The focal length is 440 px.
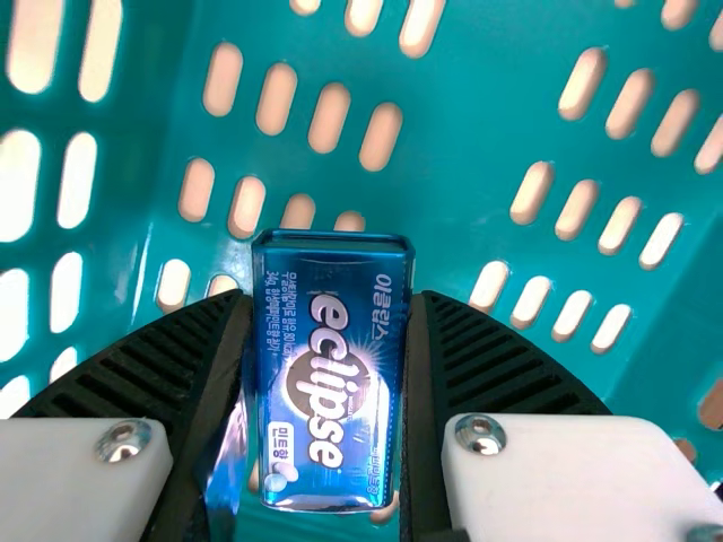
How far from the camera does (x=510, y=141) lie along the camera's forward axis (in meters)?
0.15

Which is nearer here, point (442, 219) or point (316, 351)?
point (316, 351)

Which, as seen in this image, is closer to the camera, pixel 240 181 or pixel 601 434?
pixel 601 434

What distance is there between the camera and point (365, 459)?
0.12 m

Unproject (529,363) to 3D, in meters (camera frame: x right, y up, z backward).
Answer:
(0.035, -0.021, -0.093)

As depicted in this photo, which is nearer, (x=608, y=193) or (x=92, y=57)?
(x=92, y=57)

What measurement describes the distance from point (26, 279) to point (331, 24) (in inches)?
4.39

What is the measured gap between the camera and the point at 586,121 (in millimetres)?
146

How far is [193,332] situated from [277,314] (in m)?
0.02

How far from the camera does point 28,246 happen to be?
0.348 ft

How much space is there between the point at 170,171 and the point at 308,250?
0.07 metres

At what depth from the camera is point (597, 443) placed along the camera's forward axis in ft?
0.21

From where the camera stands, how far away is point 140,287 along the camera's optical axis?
6.36 inches

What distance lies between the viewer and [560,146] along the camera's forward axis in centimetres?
14.9

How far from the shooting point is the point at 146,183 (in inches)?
5.64

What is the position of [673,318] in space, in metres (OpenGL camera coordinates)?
(0.117, -0.021, -0.164)

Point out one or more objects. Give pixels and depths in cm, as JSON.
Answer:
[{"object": "perforated basket wall", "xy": [475, 169], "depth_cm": 15.1}, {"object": "upright-looking blue box", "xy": [331, 373], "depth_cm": 11.3}]

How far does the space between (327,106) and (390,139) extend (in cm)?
2.3
